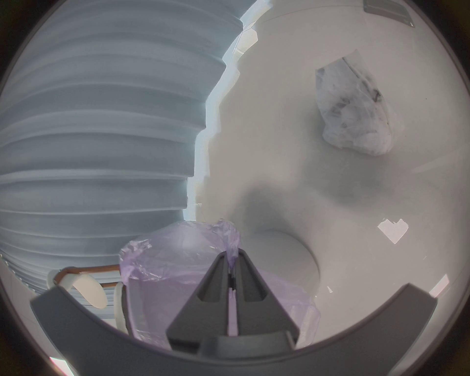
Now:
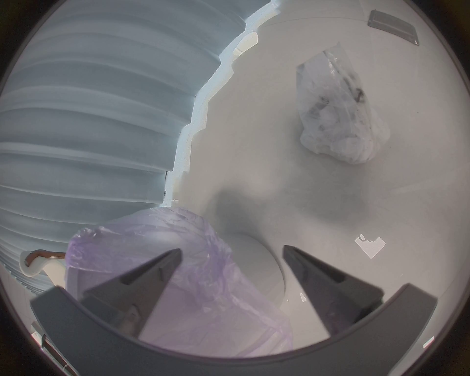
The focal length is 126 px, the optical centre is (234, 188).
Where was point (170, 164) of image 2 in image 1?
[191, 170]
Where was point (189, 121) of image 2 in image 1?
[204, 127]
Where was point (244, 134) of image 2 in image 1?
[264, 134]
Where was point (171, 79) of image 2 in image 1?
[179, 88]
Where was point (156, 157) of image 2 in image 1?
[177, 165]
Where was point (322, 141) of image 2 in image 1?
[344, 137]
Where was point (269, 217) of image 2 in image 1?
[300, 212]
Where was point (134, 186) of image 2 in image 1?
[158, 196]
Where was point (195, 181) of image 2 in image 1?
[219, 184]
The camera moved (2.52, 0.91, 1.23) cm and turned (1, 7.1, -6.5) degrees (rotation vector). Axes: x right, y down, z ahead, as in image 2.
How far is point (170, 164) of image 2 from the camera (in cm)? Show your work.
Same point in image 1: (191, 170)
Lens distortion: small
Corrected for the turn = (191, 170) rotated by (-1, -7.1, 6.5) degrees = (175, 165)
Shift in x = 175 - 170 = 5 px, too small to triangulate
Depth ≈ 49.5 cm
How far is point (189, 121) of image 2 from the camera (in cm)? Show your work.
Same point in image 1: (204, 127)
Lens distortion: too large to triangulate
Depth ≈ 43.4 cm
